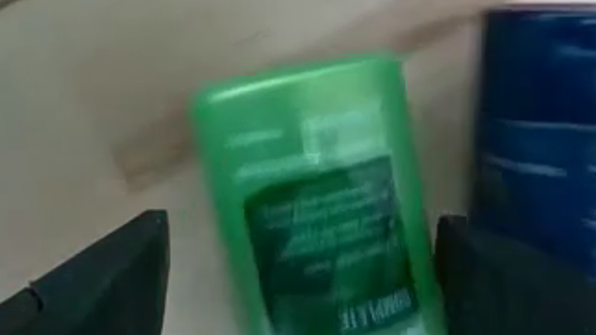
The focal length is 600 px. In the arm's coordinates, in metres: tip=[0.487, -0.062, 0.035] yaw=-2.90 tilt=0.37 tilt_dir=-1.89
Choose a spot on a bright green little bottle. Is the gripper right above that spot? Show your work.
Bright green little bottle: pixel (322, 193)
Where the gripper would land: (304, 236)
Offset right in the picture ~ 0.000 m
Offset up in the picture ~ 0.009 m
Picture right, in the arm's axes = (cos(yaw), sin(yaw)) = (cos(-2.90), sin(-2.90)) = (-0.971, -0.239)
Picture up, in the arm's axes = (-sin(yaw), cos(yaw)) = (0.239, -0.971)
Move = offset right * picture right + offset up * picture up = 0.000 * (-0.971, -0.239) + 0.009 * (0.239, -0.971) = (0.002, -0.009) m
Goal = tip + move = (0.487, -0.062) + (0.002, -0.009) = (0.489, -0.071) m
Length of the move = sqrt(0.002**2 + (-0.009)**2) = 0.009 m
Lined up (within 0.02 m)? 0.009 < 0.02, so yes
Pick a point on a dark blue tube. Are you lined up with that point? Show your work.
Dark blue tube: pixel (559, 128)
Where the gripper would land: (304, 236)
Offset right in the picture ~ 0.038 m
Offset up in the picture ~ 0.020 m
Picture right, in the arm's axes = (cos(yaw), sin(yaw)) = (cos(-2.90), sin(-2.90)) = (-0.971, -0.239)
Picture up, in the arm's axes = (-sin(yaw), cos(yaw)) = (0.239, -0.971)
Move = offset right * picture right + offset up * picture up = 0.038 * (-0.971, -0.239) + 0.020 * (0.239, -0.971) = (-0.032, -0.029) m
Goal = tip + move = (0.487, -0.062) + (-0.032, -0.029) = (0.455, -0.091) m
Length of the move = sqrt((-0.032)**2 + (-0.029)**2) = 0.043 m
Lined up (within 0.02 m)? 0.043 >= 0.02, so no
